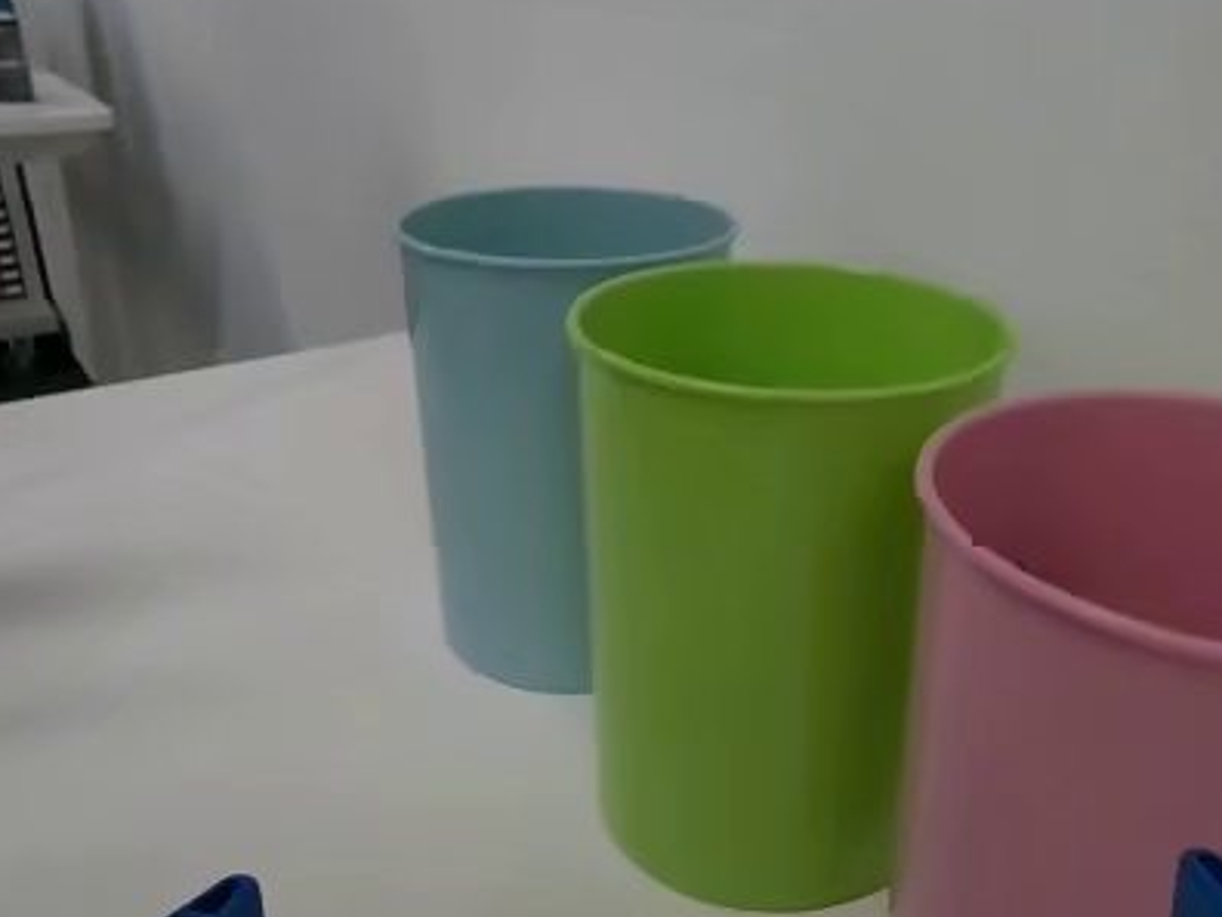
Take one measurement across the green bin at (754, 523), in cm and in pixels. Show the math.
Real span ≈ 26.6 cm
Edges: (789, 267), (789, 909)
Apparent span = 909 − 267 = 642 px
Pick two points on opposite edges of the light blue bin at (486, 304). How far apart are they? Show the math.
Real span ≈ 23.8 cm
Edges: (441, 615), (580, 190)
Apparent span = √((580 − 441)² + (615 − 190)²) = 447 px
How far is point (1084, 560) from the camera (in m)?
0.407
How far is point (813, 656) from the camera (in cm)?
42.5
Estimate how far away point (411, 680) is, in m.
0.620
